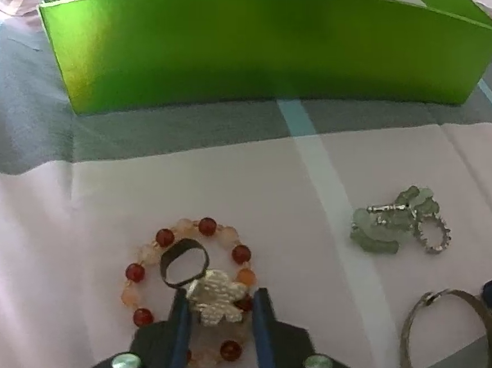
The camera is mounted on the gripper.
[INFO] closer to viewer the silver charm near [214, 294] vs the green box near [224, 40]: silver charm
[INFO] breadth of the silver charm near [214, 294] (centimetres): 1.8
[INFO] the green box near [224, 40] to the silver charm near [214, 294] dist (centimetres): 11.5
